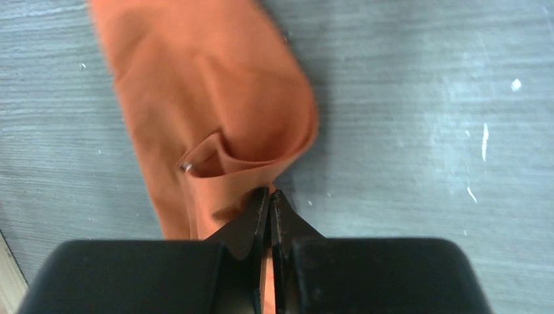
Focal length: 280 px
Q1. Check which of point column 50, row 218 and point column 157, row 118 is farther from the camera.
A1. point column 50, row 218

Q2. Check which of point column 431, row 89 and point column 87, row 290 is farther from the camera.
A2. point column 431, row 89

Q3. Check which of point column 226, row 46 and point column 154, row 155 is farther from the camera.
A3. point column 154, row 155

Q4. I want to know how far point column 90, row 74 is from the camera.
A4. 15.7 cm

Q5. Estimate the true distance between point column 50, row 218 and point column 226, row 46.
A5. 20.7 cm

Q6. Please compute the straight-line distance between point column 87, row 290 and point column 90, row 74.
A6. 16.3 cm

